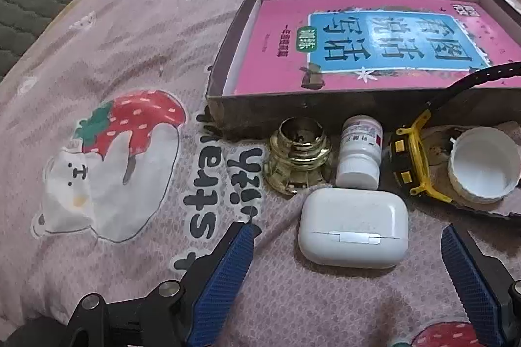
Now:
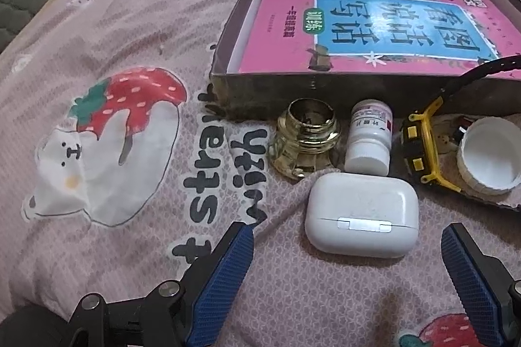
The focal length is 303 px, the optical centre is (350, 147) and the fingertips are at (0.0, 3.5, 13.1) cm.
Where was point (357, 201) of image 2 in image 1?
[348, 214]
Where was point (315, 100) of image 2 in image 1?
[306, 119]
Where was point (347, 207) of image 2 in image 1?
[337, 220]
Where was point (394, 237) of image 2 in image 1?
[383, 248]
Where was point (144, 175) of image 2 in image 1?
[146, 193]
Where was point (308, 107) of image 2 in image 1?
[300, 125]
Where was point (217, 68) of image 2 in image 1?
[212, 90]
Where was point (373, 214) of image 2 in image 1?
[362, 227]
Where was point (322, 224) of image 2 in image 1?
[314, 237]
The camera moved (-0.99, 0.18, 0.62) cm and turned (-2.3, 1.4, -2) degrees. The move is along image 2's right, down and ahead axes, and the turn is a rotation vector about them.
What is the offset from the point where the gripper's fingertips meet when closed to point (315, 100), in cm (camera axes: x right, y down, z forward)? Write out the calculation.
In image 1: (306, 119)
Lens distortion: small
Without the rotation = (306, 119) rotated by (2.3, -1.4, 2) degrees = (299, 105)
Parallax in x = 299 - 315 = -16 px
Pixels from centre = 299 - 350 = -51 px
Depth = (focal length × move right - pixels from centre × move ahead) / parallax = (303 × (-0.99) - (-51) × 0.62) / (-16) = (-299.97 - (-31.62)) / (-16) = -268.35 / (-16) = 16.8 cm
Right of the camera = (x - centre x) × depth / focal length = (315 - 350) × 16.8 / 303 = -1.9 cm
Down from the camera = (y - centre y) × depth / focal length = (100 - 147) × 16.8 / 303 = -2.6 cm
From the fingertips = (right, down, depth) - fingertips = (-1.9, -2.6, 16.8) - (0.0, 3.5, 13.1) = (-1.9, -6.1, 3.7) cm
Would the fingertips close on that exact spot? no
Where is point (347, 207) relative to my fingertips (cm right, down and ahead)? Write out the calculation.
In image 1: (337, 220)
Lens distortion: small
Without the rotation = (337, 220) rotated by (2.3, -1.4, 2) degrees = (327, 207)
Parallax in x = 327 - 347 = -20 px
Pixels from centre = 327 - 350 = -23 px
Depth = (focal length × move right - pixels from centre × move ahead) / parallax = (303 × (-0.99) - (-23) × 0.62) / (-20) = (-299.97 - (-14.26)) / (-20) = -285.71 / (-20) = 14.3 cm
Right of the camera = (x - centre x) × depth / focal length = (347 - 350) × 14.3 / 303 = -0.1 cm
Down from the camera = (y - centre y) × depth / focal length = (207 - 147) × 14.3 / 303 = 2.8 cm
From the fingertips = (right, down, depth) - fingertips = (-0.1, 2.8, 14.3) - (0.0, 3.5, 13.1) = (-0.1, -0.7, 1.2) cm
Would the fingertips close on that exact spot? maybe
